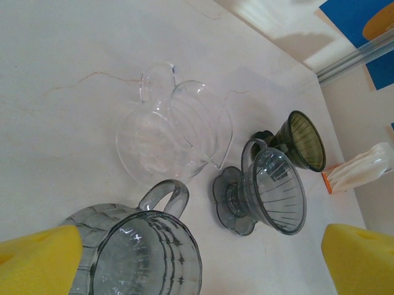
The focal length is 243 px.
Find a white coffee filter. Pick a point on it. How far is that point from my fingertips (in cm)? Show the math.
Where the fingertips would meet: at (201, 236), depth ~ 9.4 cm
White coffee filter: at (368, 165), depth ~ 52.5 cm
Ahead = object depth - fingertip depth = 52.5 - 9.4 = 43.1 cm
Right of the fingertips ~ 37.4 cm
Down from the fingertips ~ 0.4 cm
Distance = sqrt(ahead**2 + right**2 + down**2) = sqrt(43.1**2 + 37.4**2 + 0.4**2) = 57.1 cm
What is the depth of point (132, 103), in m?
0.297
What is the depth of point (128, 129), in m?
0.277
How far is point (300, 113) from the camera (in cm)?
40.0
